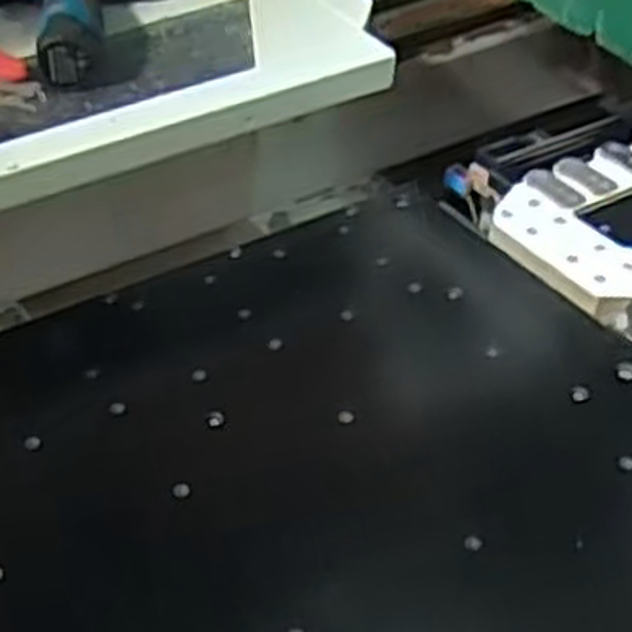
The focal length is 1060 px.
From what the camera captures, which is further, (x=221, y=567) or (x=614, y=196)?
(x=614, y=196)

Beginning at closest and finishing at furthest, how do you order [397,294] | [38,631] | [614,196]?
[38,631] < [397,294] < [614,196]

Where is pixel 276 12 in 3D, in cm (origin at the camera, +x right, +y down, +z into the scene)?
(-3.8, -26.4, 98.0)

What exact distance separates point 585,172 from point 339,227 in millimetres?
240

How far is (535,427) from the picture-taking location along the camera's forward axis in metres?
0.792

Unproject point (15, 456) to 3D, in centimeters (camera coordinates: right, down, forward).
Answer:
(-21.2, 9.8, 72.3)

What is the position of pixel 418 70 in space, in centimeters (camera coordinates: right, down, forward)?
(12.1, -29.5, 137.4)

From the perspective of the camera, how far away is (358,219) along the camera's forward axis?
3.197 ft

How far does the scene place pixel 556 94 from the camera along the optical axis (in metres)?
1.458

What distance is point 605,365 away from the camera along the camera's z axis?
2.794 ft

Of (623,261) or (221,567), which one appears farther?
(623,261)

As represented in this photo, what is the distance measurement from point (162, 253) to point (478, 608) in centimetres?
77.5

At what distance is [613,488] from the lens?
750mm

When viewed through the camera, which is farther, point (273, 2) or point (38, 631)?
point (273, 2)

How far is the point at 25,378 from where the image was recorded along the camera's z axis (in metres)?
0.776

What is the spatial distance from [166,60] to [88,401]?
0.999 ft

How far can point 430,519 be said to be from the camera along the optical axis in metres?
0.718

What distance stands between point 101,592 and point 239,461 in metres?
0.145

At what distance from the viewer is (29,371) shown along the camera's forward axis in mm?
782

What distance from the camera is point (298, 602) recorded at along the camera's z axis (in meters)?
0.652

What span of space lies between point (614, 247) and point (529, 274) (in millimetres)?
71

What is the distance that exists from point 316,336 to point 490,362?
0.445 feet

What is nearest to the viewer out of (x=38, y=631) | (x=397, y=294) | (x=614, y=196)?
(x=38, y=631)
